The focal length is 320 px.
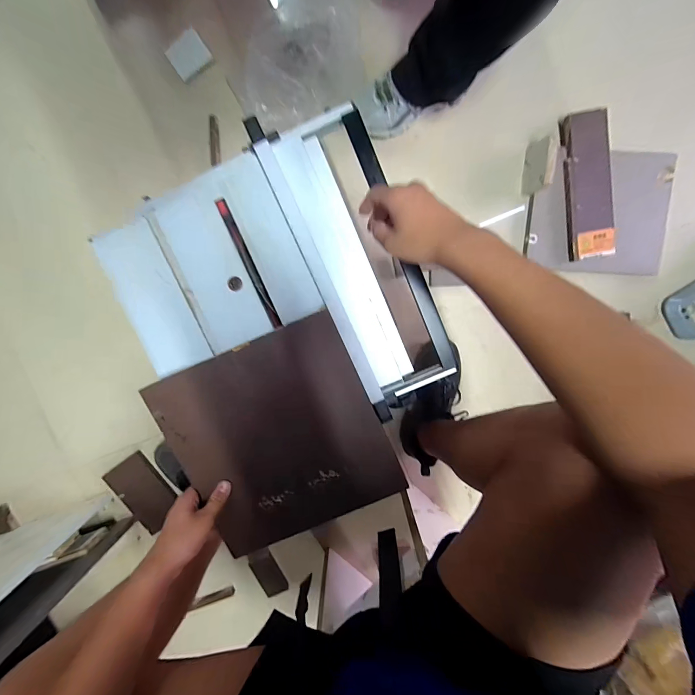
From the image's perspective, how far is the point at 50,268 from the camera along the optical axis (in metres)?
1.05

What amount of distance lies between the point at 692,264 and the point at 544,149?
0.42 m

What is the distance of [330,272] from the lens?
462 millimetres

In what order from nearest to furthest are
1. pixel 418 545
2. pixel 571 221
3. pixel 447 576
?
pixel 447 576
pixel 418 545
pixel 571 221

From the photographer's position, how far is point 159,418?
47.5cm

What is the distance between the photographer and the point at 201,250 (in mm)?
461

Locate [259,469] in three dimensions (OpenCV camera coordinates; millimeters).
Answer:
(-135, 186, 497)

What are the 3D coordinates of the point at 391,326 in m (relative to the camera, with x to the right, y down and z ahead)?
(0.064, -0.031, 0.476)

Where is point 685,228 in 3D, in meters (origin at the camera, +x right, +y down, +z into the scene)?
(0.737, -0.259, 0.708)

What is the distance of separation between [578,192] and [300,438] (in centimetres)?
75.5

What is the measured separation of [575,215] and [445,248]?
56.9 centimetres

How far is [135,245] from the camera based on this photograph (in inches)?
17.81

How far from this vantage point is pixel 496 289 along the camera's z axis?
28.7 cm

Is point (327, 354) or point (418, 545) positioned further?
point (418, 545)

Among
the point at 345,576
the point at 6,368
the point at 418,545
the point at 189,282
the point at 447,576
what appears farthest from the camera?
the point at 6,368

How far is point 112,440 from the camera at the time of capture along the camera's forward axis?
3.004ft

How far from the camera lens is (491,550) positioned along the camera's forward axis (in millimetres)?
342

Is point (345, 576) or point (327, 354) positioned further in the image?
point (345, 576)

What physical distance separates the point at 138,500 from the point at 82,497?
164 mm

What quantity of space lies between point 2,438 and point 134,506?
0.63 meters

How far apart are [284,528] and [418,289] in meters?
0.41

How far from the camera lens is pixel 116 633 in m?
0.35

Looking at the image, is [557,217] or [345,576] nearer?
[557,217]
